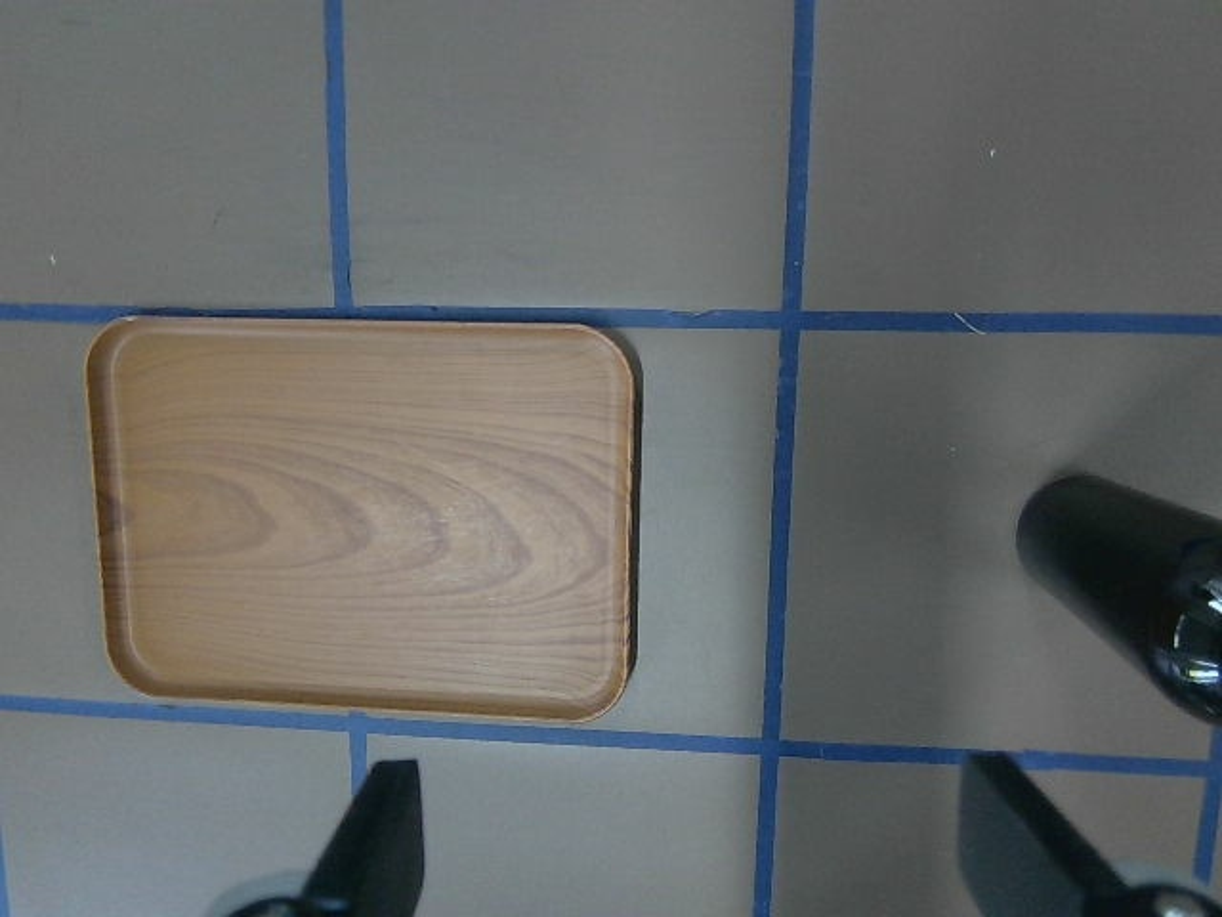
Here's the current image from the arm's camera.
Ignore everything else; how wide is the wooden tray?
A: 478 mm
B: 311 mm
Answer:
B
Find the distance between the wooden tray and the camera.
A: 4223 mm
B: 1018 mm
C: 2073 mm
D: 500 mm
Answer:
D
